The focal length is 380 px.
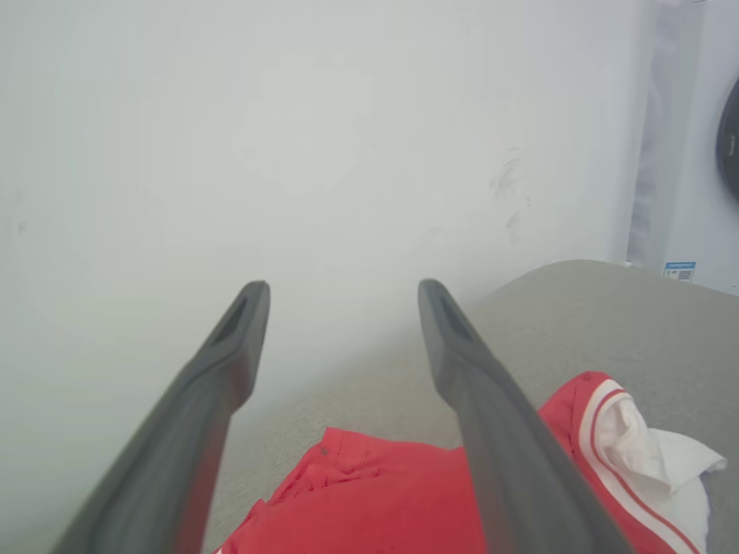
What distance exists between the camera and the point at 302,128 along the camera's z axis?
0.47 meters

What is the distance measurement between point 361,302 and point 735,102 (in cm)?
90.1

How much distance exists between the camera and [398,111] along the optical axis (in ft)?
1.72

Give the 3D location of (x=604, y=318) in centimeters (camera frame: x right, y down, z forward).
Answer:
(29.6, 5.2, 48.0)

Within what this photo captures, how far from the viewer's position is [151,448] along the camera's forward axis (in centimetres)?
6.0

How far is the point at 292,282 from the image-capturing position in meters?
0.53

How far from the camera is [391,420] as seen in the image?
1.236 ft

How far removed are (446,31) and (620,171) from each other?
521mm

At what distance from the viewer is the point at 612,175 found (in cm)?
79.1

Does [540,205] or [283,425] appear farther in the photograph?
[540,205]

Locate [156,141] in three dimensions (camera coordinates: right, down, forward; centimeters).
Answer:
(-23.6, -15.1, 40.1)

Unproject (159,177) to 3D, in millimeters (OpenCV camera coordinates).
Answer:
(-238, -113, 413)

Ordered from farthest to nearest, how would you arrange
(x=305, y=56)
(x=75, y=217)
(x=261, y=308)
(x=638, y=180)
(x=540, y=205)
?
(x=638, y=180) → (x=540, y=205) → (x=305, y=56) → (x=75, y=217) → (x=261, y=308)

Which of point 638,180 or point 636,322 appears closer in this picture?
point 636,322

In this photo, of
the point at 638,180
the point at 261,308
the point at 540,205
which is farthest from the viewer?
the point at 638,180

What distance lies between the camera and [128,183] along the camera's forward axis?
1.313ft

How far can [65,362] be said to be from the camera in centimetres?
42.4

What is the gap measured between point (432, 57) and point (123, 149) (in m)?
0.42

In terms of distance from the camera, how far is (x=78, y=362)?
1.413ft

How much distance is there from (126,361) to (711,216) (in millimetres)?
1206

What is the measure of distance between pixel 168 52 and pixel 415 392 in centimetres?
45.0

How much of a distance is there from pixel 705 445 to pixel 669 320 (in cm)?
19.7
